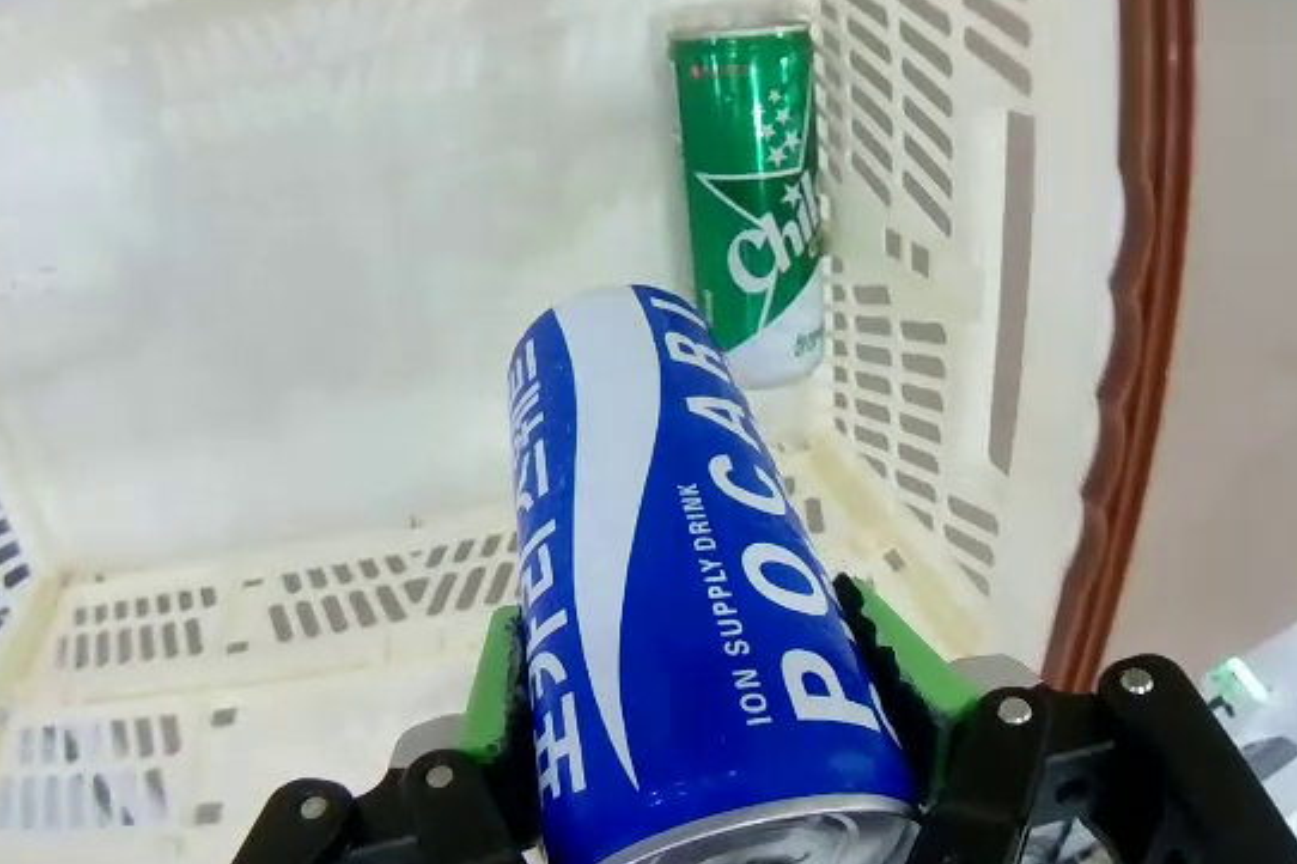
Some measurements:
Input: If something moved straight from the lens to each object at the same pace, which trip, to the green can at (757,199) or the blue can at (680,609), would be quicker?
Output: The blue can
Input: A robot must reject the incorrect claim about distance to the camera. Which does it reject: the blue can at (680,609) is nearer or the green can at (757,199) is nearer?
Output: The green can is nearer
